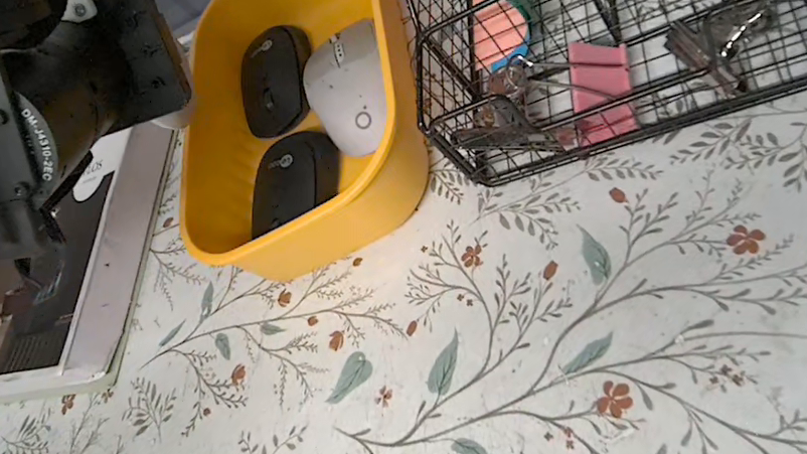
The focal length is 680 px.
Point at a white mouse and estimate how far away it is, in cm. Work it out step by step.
Position in the image: (346, 67)
Endpoints: (339, 33), (352, 156)
Span in pixels = sqrt((352 - 339)^2 + (156 - 33)^2) = 124 px
Actual span ≈ 8.3 cm
Depth = focal length * actual span / span in pixels = 680 * 8.3 / 124 = 45.5 cm
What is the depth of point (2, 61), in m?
0.236
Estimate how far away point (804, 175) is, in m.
0.315
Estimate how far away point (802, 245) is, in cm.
30.2
